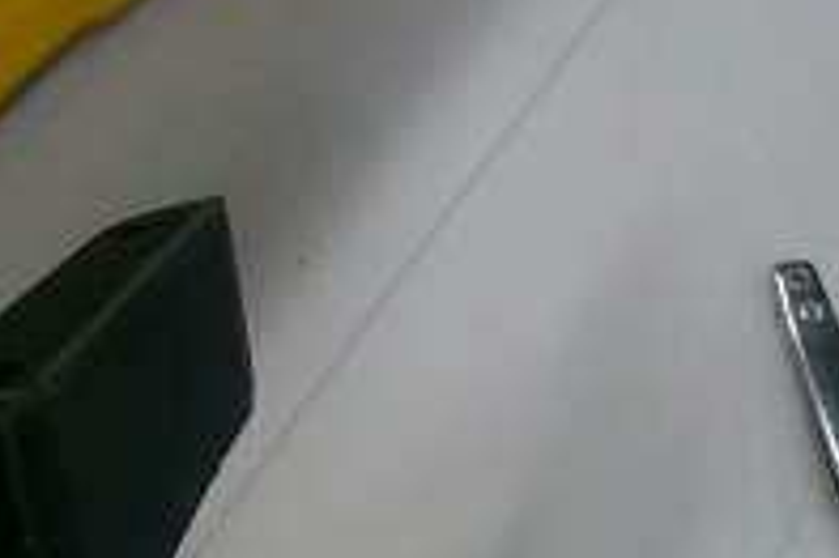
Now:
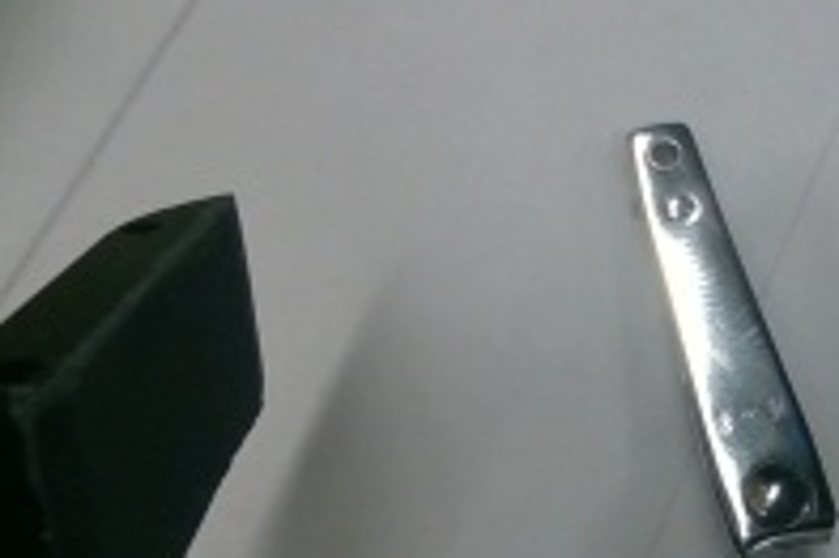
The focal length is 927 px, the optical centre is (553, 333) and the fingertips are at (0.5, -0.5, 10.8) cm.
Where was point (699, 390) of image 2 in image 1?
[823, 423]
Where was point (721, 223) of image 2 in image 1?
[835, 323]
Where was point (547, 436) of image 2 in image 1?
[716, 451]
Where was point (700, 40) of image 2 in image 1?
[820, 212]
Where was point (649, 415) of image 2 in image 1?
[787, 444]
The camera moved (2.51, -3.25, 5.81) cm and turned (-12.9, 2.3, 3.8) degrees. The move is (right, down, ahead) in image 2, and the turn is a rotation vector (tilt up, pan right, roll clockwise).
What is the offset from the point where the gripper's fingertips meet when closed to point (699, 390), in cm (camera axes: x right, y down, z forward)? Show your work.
Match in image 1: (823, 423)
Lens distortion: small
Corrected for the turn = (823, 423) rotated by (12.9, -2.3, -3.8) degrees = (783, 197)
Disparity in y = 197 - 390 = -193 px
Pixels from centre = 197 - 333 = -136 px
Depth = (focal length × move down - pixels from centre × move ahead) / disparity = (927 × (-3.25) - (-136) × 5.81) / (-193) = (-3012.75 - (-790.16)) / (-193) = -2222.59 / (-193) = 11.5 cm
Right of the camera = (x - centre x) × depth / focal length = (699 - 553) × 11.5 / 927 = 1.8 cm
Down from the camera = (y - centre y) × depth / focal length = (390 - 333) × 11.5 / 927 = 0.7 cm
From the fingertips = (right, down, depth) - fingertips = (1.8, 0.7, 11.5) - (0.5, -0.5, 10.8) = (1.3, 1.2, 0.7) cm
Would the fingertips close on that exact spot? maybe
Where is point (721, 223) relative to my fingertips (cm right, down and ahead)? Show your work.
Match in image 1: (835, 323)
Lens distortion: small
Corrected for the turn = (835, 323) rotated by (12.9, -2.3, -3.8) degrees = (794, 94)
Disparity in y = 94 - 223 = -129 px
Pixels from centre = 94 - 333 = -239 px
Depth = (focal length × move down - pixels from centre × move ahead) / disparity = (927 × (-3.25) - (-239) × 5.81) / (-129) = (-3012.75 - (-1388.59)) / (-129) = -1624.16 / (-129) = 12.6 cm
Right of the camera = (x - centre x) × depth / focal length = (721 - 553) × 12.6 / 927 = 2.3 cm
Down from the camera = (y - centre y) × depth / focal length = (223 - 333) × 12.6 / 927 = -1.5 cm
From the fingertips = (right, down, depth) - fingertips = (2.3, -1.5, 12.6) - (0.5, -0.5, 10.8) = (1.8, -1.0, 1.8) cm
Would the fingertips close on that exact spot? no
